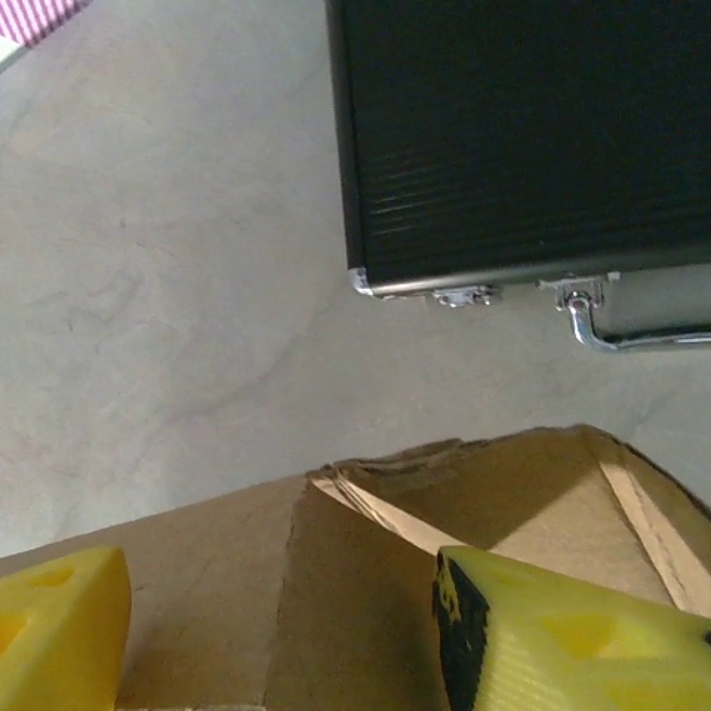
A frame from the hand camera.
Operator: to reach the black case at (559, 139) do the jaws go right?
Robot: Yes.
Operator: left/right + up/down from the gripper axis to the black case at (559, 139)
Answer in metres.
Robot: Right 0.114 m and up 0.048 m.
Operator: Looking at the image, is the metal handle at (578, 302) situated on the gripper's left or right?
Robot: Right.
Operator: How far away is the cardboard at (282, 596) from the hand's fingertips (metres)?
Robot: Approx. 0.006 m.
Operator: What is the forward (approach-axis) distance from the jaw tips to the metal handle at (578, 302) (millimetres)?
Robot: Approx. 183 mm.
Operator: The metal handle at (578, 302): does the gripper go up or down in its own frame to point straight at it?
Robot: Down.
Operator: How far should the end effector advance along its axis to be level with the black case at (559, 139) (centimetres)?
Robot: Approx. 17.9 cm.
